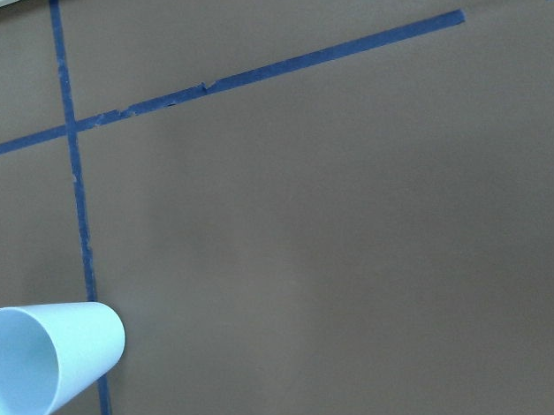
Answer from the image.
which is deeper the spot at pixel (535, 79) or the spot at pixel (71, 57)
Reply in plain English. Farther: the spot at pixel (71, 57)
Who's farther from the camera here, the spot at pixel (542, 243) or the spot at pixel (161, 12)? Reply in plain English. The farther one is the spot at pixel (161, 12).
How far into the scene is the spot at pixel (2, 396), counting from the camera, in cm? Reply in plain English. I'd say 27.6cm.
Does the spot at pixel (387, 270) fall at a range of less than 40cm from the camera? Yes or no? yes
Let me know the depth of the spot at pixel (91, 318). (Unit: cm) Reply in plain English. Somewhere near 29.9cm.
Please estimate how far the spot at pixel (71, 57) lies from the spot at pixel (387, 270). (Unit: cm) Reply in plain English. 32.0cm
